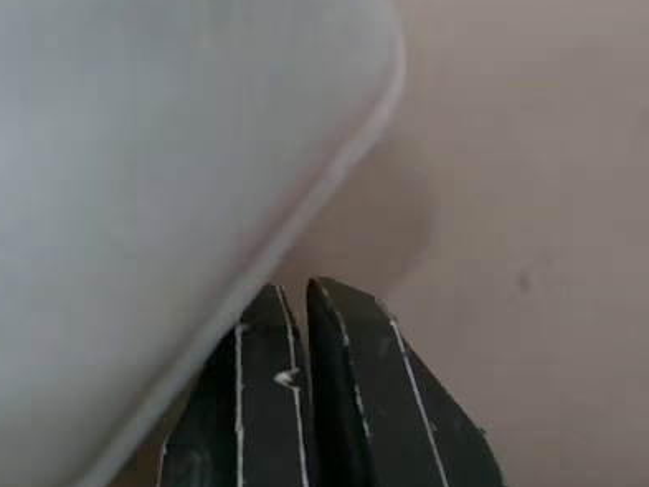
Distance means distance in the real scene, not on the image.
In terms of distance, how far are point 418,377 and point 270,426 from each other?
17 millimetres

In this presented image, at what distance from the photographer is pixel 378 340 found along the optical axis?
0.074 metres

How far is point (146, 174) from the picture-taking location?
77 mm

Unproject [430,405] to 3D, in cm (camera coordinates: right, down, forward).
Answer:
(1.1, 1.6, 6.9)

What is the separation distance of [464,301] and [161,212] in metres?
0.050

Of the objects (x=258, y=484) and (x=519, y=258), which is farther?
(x=519, y=258)

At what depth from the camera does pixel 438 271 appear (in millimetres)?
101

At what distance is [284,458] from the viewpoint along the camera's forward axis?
6.2cm

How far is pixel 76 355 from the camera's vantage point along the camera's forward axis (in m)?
0.068

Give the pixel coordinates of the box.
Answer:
[12,169]

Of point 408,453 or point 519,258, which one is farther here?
point 519,258

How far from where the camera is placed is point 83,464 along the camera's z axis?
0.067m

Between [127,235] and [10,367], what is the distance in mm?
19

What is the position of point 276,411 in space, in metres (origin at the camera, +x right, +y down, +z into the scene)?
(-0.005, 0.017, 0.065)

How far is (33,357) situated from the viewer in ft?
0.219

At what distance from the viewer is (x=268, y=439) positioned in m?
0.062
